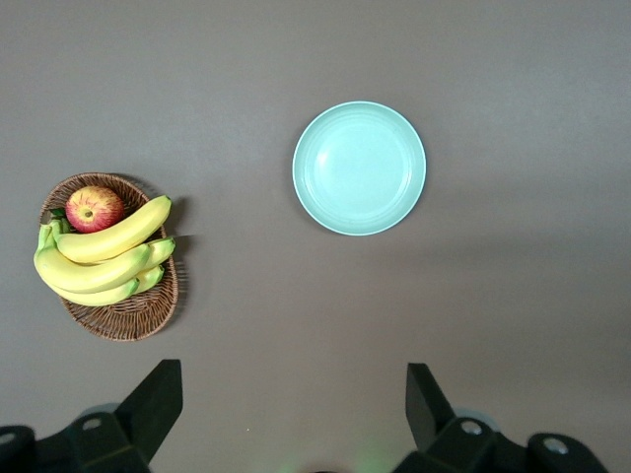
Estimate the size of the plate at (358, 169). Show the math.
True size ≈ 19.7 cm
Edges: (359, 101), (359, 235)
Size in pixels = 235 - 101 = 134 px
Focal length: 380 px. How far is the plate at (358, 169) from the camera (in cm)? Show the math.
Depth = focal length × true size / size in pixels = 380 × 19.7 / 134 = 55.9 cm
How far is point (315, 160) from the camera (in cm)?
58.6
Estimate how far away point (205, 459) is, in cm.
71.0
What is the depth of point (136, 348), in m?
0.67
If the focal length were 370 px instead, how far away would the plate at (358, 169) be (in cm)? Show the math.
Depth = focal length × true size / size in pixels = 370 × 19.7 / 134 = 54.4 cm
